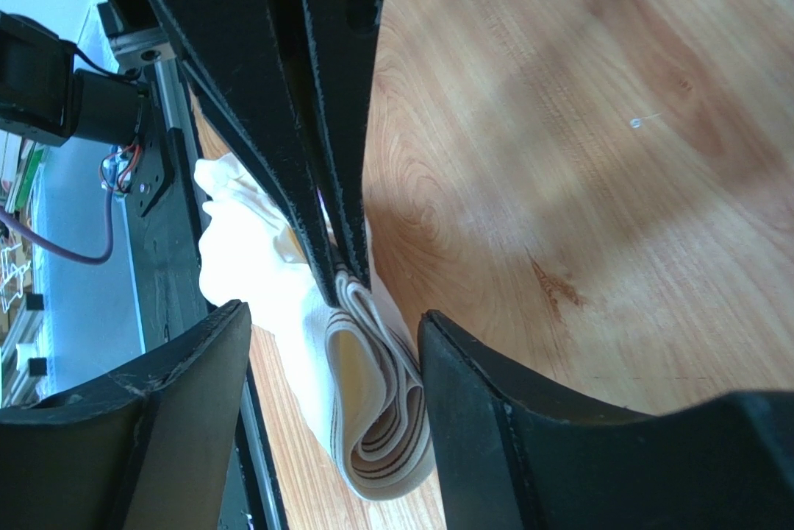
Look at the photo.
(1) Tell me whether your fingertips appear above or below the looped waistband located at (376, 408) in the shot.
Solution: In the shot, the fingertips are above the looped waistband located at (376, 408).
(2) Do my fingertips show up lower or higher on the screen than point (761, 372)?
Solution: The fingertips are higher in the photo.
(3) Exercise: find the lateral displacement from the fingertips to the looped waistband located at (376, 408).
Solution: My estimate is 1.4 cm right.
